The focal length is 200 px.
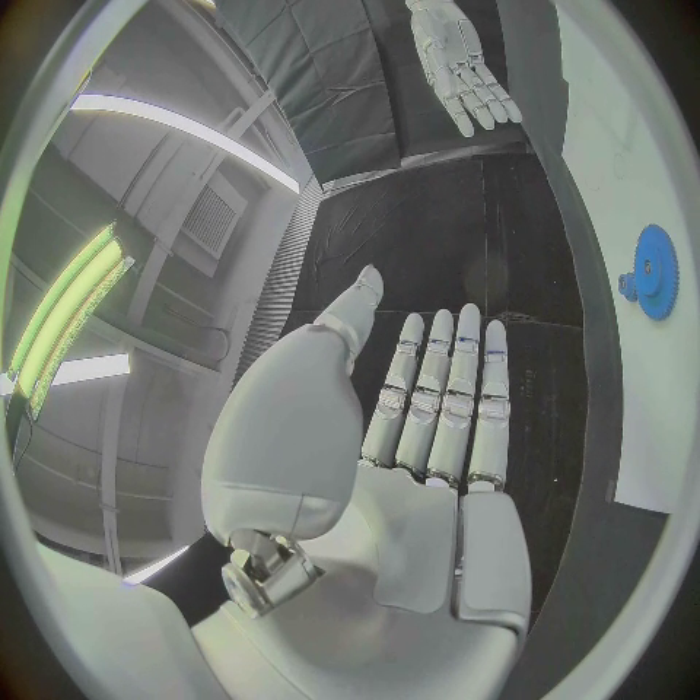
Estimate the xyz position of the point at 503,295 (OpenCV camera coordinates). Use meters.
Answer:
(0.610, -0.183, 0.660)

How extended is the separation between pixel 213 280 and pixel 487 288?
205.2cm

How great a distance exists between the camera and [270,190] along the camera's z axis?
1690 millimetres

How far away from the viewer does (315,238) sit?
1221mm

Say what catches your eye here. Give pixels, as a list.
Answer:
- gear (654,271)

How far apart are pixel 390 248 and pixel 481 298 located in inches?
18.92

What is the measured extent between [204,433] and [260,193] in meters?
1.99

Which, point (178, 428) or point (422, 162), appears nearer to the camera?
point (422, 162)

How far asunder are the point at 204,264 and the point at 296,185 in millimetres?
1027

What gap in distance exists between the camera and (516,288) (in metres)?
0.65

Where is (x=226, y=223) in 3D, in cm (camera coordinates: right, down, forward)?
(-120.6, -97.7, 152.5)

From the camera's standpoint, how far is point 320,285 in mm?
1097

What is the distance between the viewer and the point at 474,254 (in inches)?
29.11

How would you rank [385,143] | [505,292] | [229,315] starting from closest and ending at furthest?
[505,292] < [385,143] < [229,315]

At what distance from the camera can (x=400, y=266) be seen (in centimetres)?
89.2

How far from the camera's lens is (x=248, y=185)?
1615mm

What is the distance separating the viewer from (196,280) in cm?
141.2

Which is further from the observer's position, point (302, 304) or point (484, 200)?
point (302, 304)
